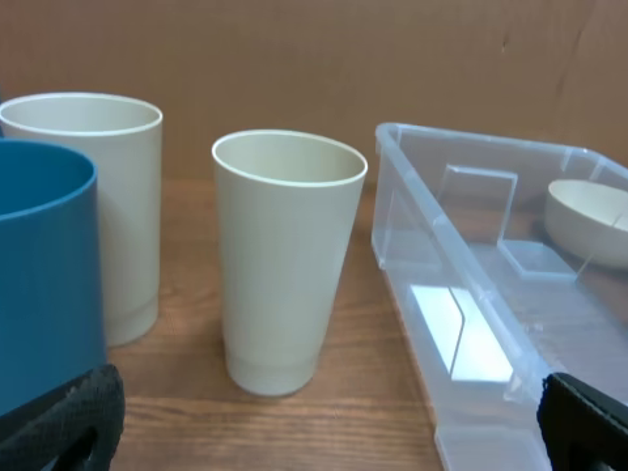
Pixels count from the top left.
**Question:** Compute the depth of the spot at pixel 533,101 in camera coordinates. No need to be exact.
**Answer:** Estimated at 57 centimetres.

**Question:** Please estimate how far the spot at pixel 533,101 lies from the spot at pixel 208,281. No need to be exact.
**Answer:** approx 49 centimetres

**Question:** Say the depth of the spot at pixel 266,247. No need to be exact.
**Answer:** About 23 centimetres from the camera.

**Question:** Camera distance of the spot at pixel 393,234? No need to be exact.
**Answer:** The depth is 44 centimetres.

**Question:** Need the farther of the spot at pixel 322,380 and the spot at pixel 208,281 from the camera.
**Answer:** The spot at pixel 208,281 is further away.

